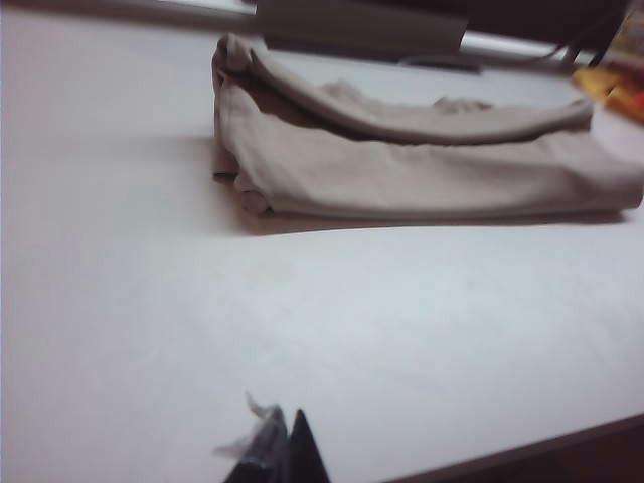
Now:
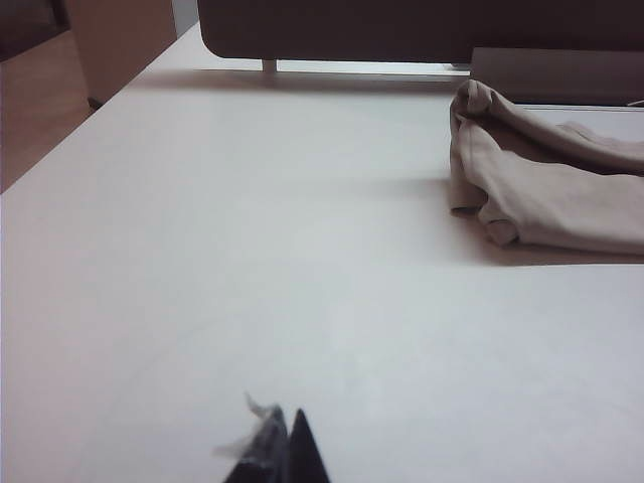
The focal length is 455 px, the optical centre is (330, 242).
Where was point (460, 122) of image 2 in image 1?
[222, 79]
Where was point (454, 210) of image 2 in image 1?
[216, 175]
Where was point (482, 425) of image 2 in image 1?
[206, 406]
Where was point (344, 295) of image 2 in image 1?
[76, 281]
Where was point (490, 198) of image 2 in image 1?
[241, 169]
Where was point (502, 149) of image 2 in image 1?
[262, 112]
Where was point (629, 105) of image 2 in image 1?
[401, 62]
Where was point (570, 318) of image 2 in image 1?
[306, 286]
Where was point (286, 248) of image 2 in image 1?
[6, 225]
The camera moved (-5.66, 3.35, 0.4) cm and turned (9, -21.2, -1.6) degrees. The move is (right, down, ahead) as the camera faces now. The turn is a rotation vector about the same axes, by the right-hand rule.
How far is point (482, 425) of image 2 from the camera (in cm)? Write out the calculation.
Same point in image 1: (206, 406)
Lens distortion: small
Without the rotation = (206, 406) rotated by (-9, 21.2, 1.6) degrees = (369, 484)
Parallax in x = 369 - 482 = -113 px
Pixels from centre = 369 - 330 = 39 px
Depth = (focal length * move right - pixels from centre * move ahead) / parallax = (455 * (-5.66) - 39 * 0.4) / (-113) = (-2575.3 - 15.6) / (-113) = -2590.9 / (-113) = 22.9 cm
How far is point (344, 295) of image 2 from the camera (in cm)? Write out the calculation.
Same point in image 1: (76, 281)
Lens distortion: small
Without the rotation = (76, 281) rotated by (-9, 21.2, 1.6) degrees = (261, 342)
Parallax in x = 261 - 344 = -83 px
Pixels from centre = 261 - 330 = -69 px
Depth = (focal length * move right - pixels from centre * move ahead) / parallax = (455 * (-5.66) - (-69) * 0.4) / (-83) = (-2575.3 - (-27.6)) / (-83) = -2547.7 / (-83) = 30.7 cm
